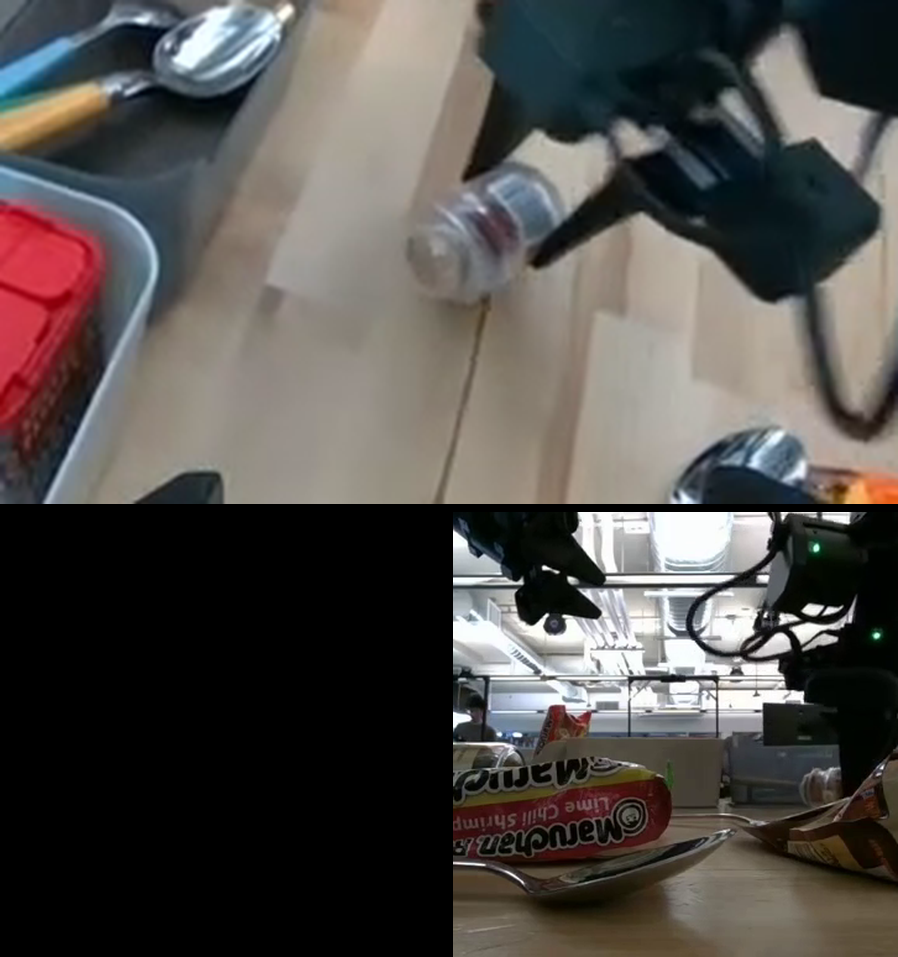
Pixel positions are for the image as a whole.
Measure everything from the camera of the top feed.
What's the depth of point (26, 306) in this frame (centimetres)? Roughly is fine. 26
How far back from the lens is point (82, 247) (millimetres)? 271
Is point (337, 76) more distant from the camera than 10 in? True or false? True
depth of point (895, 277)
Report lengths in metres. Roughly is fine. 0.49
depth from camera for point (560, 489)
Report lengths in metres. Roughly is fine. 0.37
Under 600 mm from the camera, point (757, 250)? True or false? True
